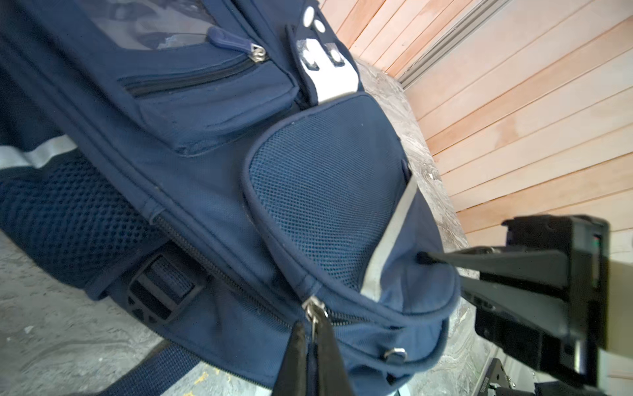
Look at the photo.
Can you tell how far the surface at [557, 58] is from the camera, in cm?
approximately 52.6 centimeters
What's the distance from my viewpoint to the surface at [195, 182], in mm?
approximately 106 millimeters
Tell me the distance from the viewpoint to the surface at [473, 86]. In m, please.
approximately 0.646 meters
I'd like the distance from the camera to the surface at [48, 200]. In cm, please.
approximately 9.8 centimeters
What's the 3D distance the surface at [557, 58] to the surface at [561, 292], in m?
approximately 0.689 meters
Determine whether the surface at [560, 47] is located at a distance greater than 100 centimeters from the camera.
no
